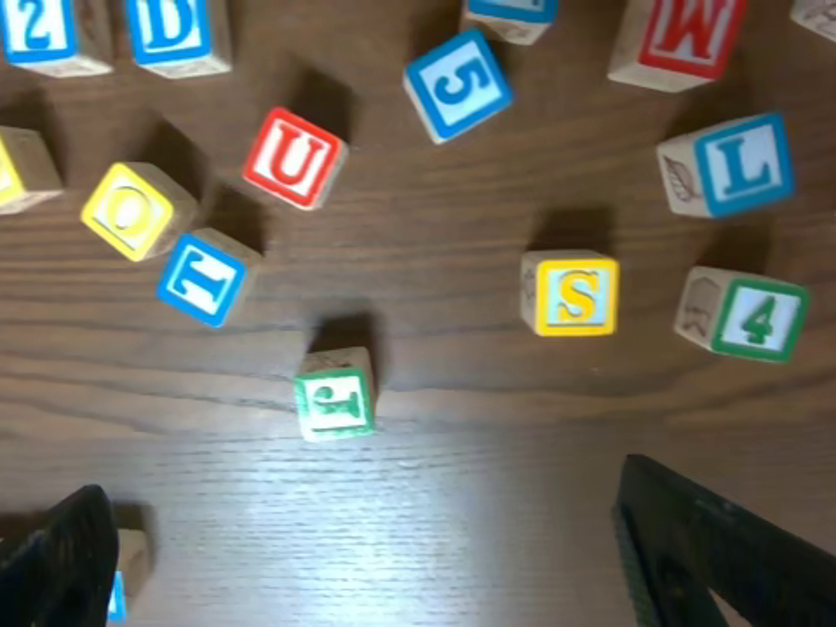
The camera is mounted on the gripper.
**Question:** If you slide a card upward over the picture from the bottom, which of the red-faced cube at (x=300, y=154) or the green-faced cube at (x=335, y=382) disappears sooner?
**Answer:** the green-faced cube

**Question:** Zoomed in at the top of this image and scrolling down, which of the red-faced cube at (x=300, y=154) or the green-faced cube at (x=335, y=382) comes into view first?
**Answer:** the red-faced cube

